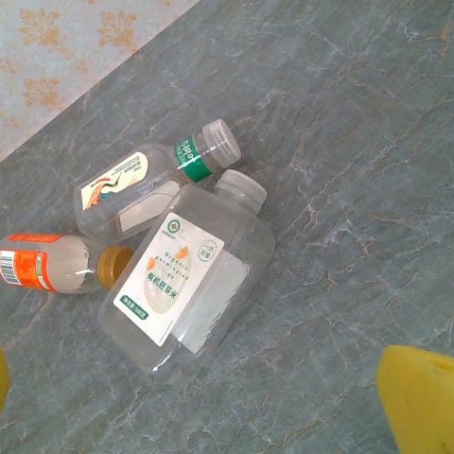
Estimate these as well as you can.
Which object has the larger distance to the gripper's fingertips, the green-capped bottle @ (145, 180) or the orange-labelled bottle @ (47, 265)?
the orange-labelled bottle
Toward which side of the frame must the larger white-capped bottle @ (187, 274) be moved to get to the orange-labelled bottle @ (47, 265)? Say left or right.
left
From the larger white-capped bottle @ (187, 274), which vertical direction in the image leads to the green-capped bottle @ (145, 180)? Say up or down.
up
